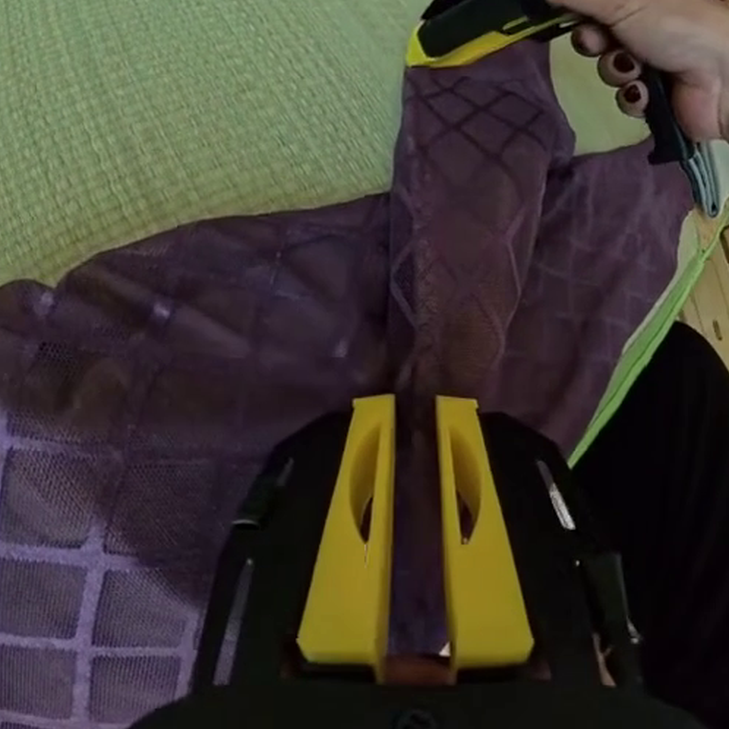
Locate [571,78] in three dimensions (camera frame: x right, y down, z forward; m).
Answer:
(0.312, -0.476, 0.526)

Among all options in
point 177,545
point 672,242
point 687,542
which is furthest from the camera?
point 672,242

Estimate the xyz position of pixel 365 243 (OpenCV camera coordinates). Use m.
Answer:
(-0.001, -0.075, 0.251)

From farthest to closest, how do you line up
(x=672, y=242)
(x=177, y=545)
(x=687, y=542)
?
(x=672, y=242) → (x=687, y=542) → (x=177, y=545)

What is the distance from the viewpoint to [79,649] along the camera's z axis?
5.35 inches

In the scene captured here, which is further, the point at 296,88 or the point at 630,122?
the point at 630,122

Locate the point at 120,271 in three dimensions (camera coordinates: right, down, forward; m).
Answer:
(-0.116, -0.046, 0.178)

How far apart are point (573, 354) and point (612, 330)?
8.9 centimetres

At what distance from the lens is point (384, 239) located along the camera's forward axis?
0.853ft

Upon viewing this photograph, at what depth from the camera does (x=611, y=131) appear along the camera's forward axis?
546 mm

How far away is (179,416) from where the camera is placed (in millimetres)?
185

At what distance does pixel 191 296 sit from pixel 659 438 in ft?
1.67

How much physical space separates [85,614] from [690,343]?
0.69 metres

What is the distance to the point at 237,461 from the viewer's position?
197mm

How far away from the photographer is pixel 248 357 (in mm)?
210

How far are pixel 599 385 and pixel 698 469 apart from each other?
0.728 ft

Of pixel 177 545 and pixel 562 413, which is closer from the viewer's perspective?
pixel 177 545

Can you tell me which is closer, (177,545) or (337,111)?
(177,545)

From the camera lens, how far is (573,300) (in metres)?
0.34

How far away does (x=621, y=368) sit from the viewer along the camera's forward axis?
408 mm

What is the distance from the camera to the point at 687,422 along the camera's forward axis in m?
0.41

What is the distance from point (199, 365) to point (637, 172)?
0.66 metres

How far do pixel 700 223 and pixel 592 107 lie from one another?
0.39 metres
